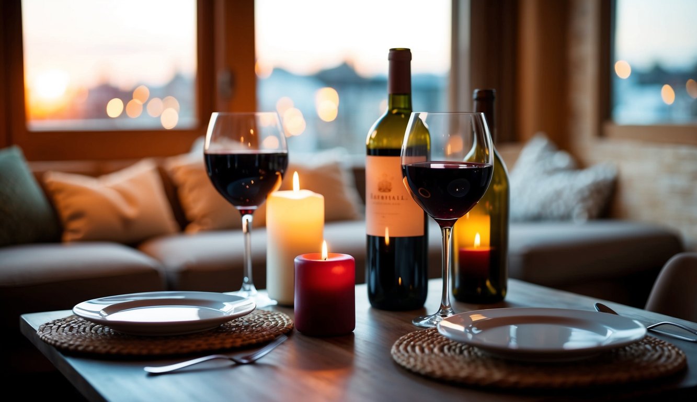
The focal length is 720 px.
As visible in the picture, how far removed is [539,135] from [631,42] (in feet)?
2.11

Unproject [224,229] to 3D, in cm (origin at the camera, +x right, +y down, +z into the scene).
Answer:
(-51, 12, 296)

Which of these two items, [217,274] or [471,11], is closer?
[217,274]

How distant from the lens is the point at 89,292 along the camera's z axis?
2146mm

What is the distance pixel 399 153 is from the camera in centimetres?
107

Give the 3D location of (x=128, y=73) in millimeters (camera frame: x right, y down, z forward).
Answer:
(-1036, -600, 3396)

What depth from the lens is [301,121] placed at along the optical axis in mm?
3803

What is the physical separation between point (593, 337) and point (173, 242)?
205 centimetres

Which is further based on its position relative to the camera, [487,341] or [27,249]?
[27,249]

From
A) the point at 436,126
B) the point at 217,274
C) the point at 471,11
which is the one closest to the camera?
the point at 436,126

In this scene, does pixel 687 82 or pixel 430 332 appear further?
pixel 687 82

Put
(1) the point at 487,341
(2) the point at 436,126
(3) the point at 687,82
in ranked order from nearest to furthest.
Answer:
(1) the point at 487,341, (2) the point at 436,126, (3) the point at 687,82

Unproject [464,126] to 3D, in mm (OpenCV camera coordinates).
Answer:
(154, -98, 955)

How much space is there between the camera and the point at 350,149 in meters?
3.96

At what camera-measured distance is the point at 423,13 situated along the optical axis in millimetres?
4043

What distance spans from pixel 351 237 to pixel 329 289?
5.87ft

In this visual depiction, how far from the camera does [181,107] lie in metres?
3.52

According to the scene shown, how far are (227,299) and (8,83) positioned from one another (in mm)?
2507

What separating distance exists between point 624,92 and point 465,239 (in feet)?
9.34

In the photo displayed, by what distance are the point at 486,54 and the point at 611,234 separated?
4.99 feet

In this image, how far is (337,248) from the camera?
8.34ft

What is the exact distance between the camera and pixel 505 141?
4.23 meters

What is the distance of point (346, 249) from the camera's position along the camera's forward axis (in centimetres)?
255
